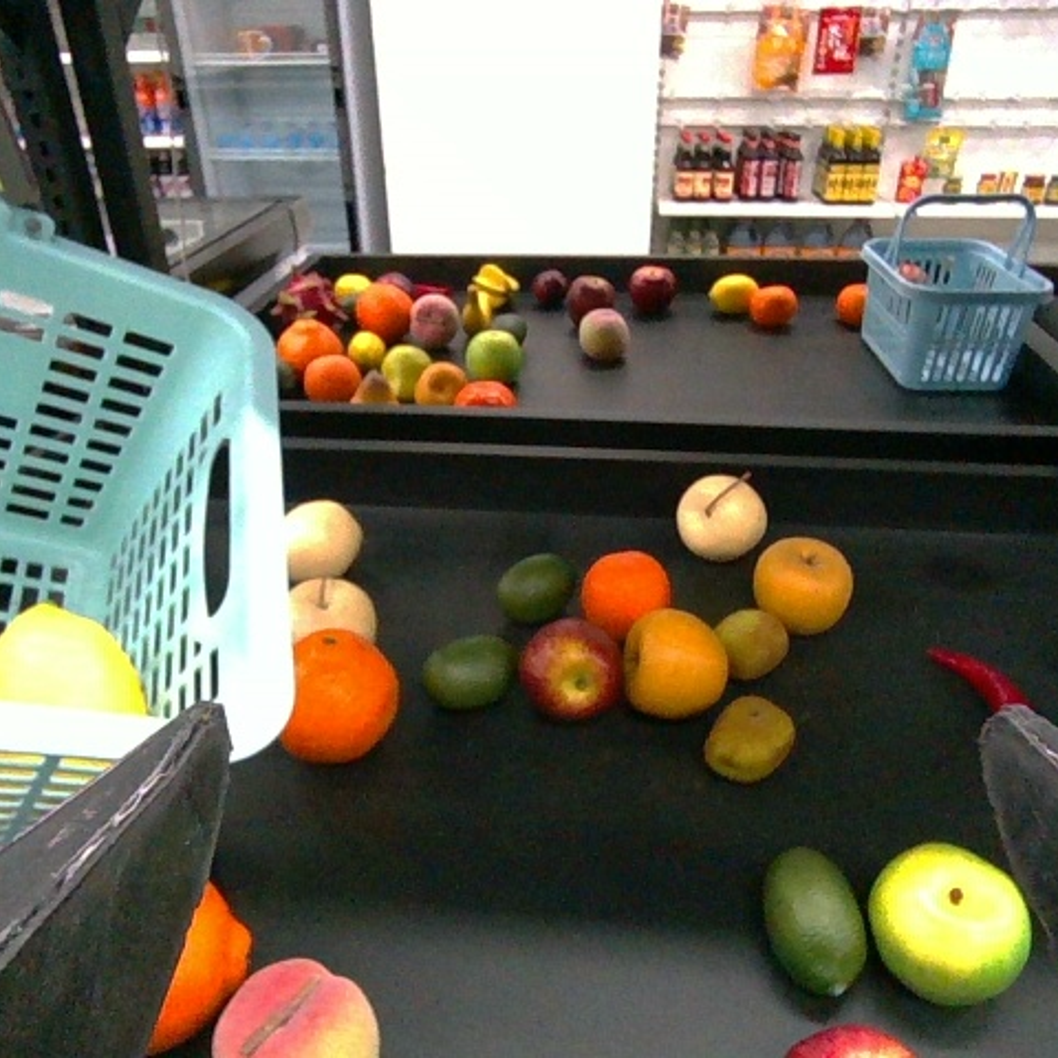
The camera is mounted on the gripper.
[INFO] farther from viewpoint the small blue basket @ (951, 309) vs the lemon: the small blue basket
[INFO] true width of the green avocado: 2 inches
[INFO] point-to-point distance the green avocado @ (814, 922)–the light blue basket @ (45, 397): 21 inches
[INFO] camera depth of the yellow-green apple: 19 inches
